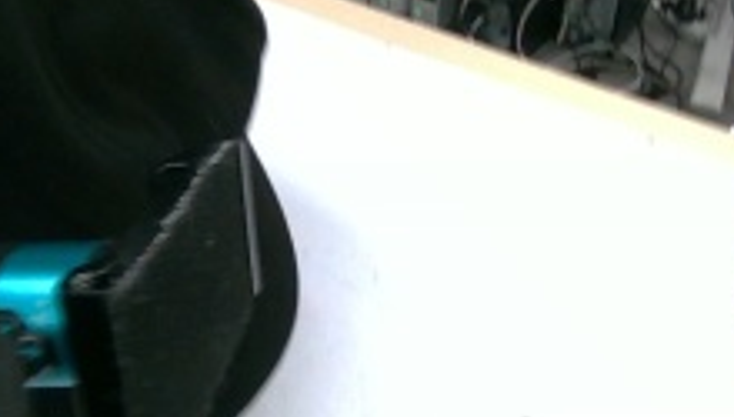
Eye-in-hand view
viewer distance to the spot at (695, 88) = 154.1 centimetres
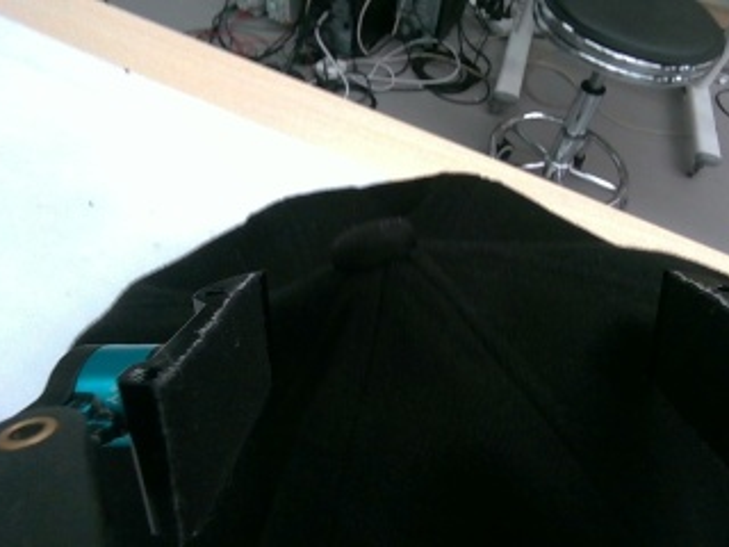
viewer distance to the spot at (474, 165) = 29.6 centimetres
